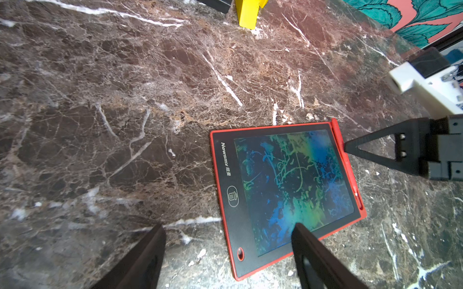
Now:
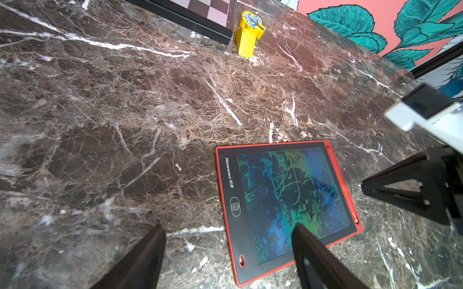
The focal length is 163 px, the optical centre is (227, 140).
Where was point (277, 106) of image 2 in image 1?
[281, 85]
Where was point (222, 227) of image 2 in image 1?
[220, 218]
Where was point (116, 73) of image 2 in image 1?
[95, 43]
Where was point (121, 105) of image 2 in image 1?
[103, 82]
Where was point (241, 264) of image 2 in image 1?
[240, 257]
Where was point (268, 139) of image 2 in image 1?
[272, 121]
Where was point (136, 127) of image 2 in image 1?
[122, 107]
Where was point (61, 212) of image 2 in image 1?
[37, 204]
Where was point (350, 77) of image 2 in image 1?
[360, 54]
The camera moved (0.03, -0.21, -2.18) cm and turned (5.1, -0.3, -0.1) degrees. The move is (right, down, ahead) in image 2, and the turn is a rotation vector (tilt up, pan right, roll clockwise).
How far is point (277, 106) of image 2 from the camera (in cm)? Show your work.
In image 1: (281, 85)
Lens distortion: small
With the camera's turn undone = (281, 85) rotated by (-5.1, 0.3, 0.1) degrees = (281, 101)
Disparity in y = 101 − 106 = -5 px, too small to triangulate
Depth ≈ 28.5 cm
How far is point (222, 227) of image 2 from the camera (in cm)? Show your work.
In image 1: (220, 218)
Lens distortion: small, but non-square pixels can throw off triangulation
Depth ≈ 18.2 cm
